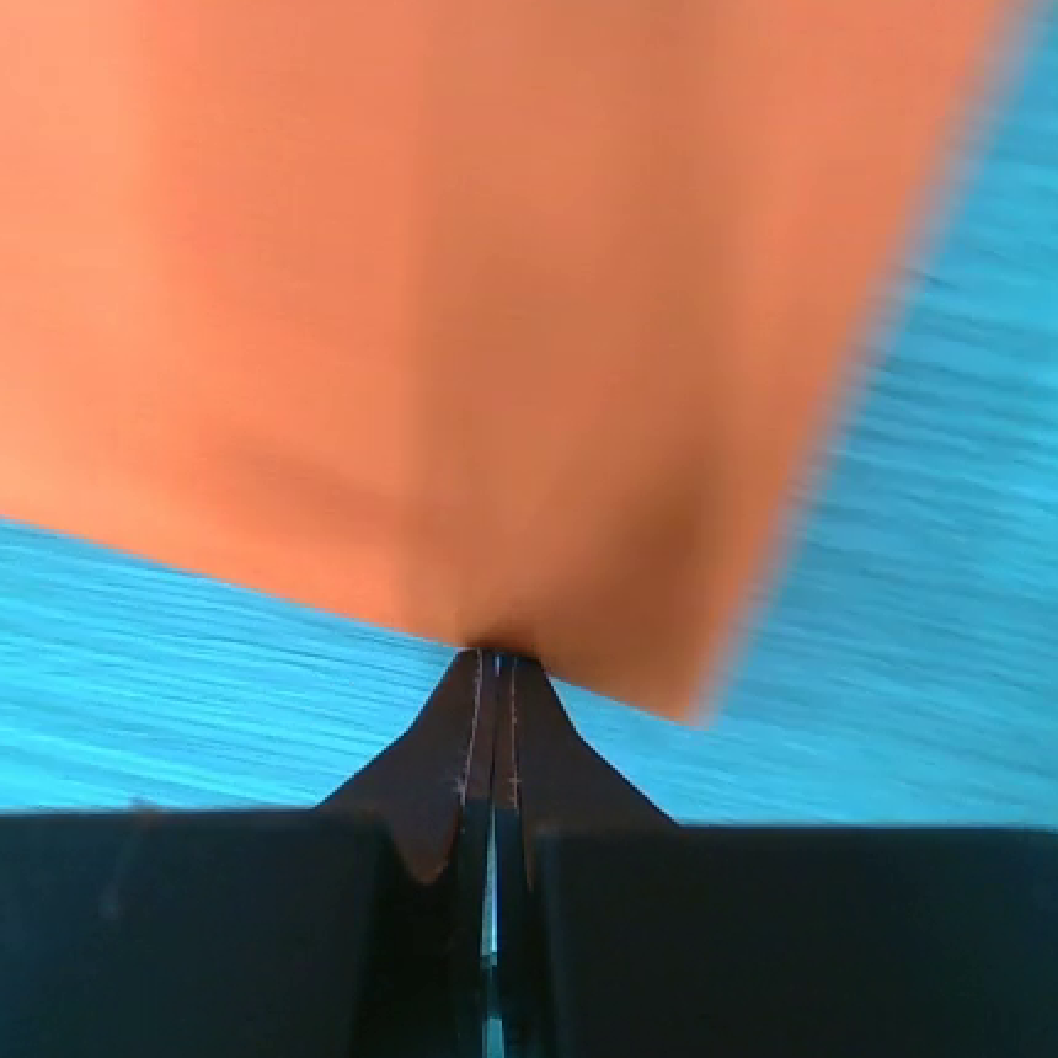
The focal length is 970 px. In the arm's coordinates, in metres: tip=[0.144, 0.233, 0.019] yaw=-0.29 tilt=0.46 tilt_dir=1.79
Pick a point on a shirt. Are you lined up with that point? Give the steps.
Shirt: at (340, 274)
Where the gripper would land: (507, 661)
Offset right in the image ≈ -0.020 m
Offset up in the image ≈ 0.061 m
Image right, in the arm's axes = (cos(yaw), sin(yaw)) = (cos(-0.29), sin(-0.29)) = (0.958, -0.286)
Image up, in the arm's axes = (-sin(yaw), cos(yaw)) = (0.286, 0.958)
Move = offset right * image right + offset up * image up = -0.020 * (0.958, -0.286) + 0.061 * (0.286, 0.958) = (-0.002, 0.064) m
Target = tip + move = (0.144, 0.233) + (-0.002, 0.064) = (0.142, 0.297) m
Length of the move = sqrt((-0.002)^2 + 0.064^2) = 0.064 m
Lined up (within 0.02 m)? 0.064 >= 0.02, so no
